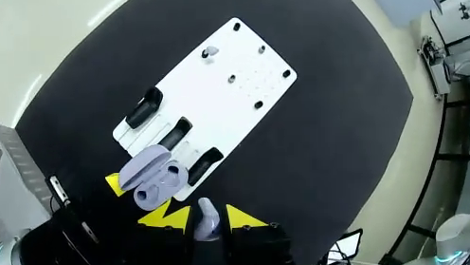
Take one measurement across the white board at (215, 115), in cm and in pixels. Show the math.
Physical size ≈ 15.7 cm
Endpoints: (170, 71), (241, 140)
Size in pixels = sqrt((241 - 170)^2 + (140 - 71)^2) = 99 px
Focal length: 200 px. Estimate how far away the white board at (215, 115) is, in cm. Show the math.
Depth = focal length * physical size / size in pixels = 200 * 15.7 / 99 = 31.7 cm
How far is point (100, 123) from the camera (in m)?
0.296
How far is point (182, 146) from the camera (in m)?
0.304
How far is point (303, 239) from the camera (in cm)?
32.9
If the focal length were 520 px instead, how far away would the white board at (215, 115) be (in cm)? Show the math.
Depth = focal length * physical size / size in pixels = 520 * 15.7 / 99 = 82.5 cm
